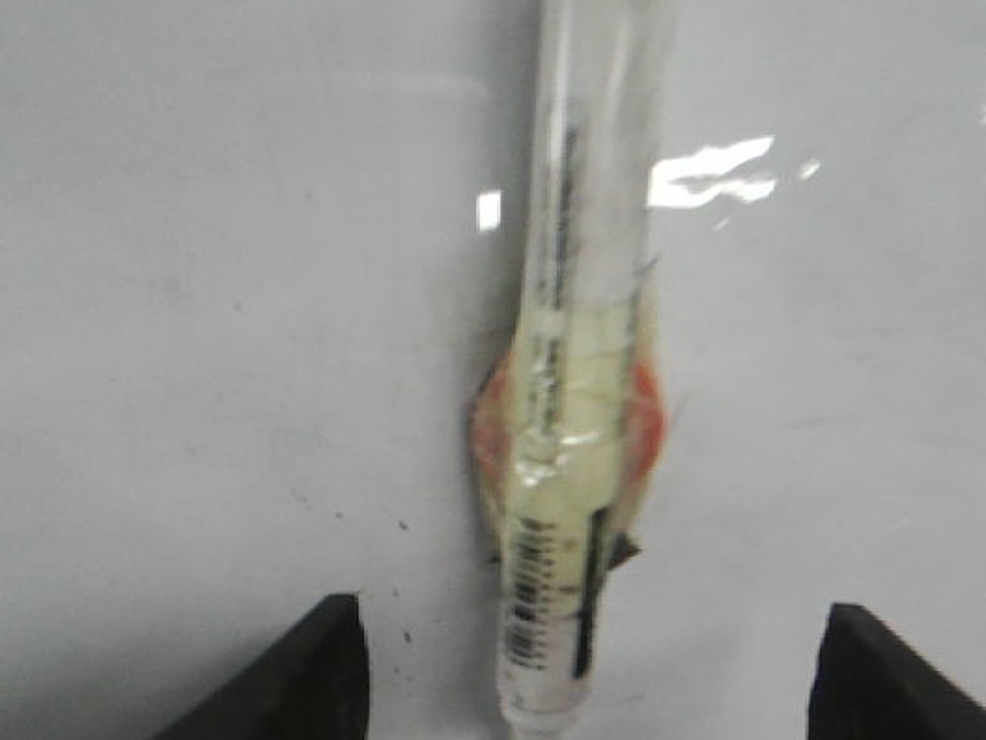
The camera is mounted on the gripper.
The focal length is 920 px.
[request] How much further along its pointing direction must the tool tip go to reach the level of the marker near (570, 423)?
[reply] 0.8in
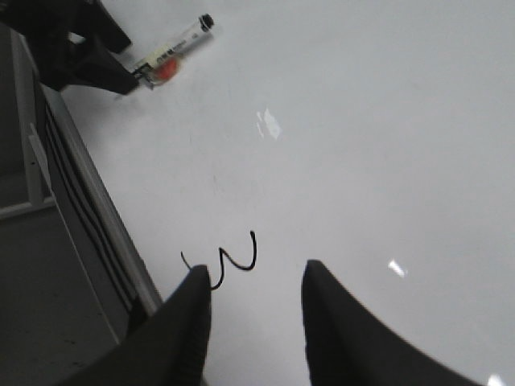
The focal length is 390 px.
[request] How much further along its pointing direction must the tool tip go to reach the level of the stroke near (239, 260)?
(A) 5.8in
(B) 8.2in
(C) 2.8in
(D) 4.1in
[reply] B
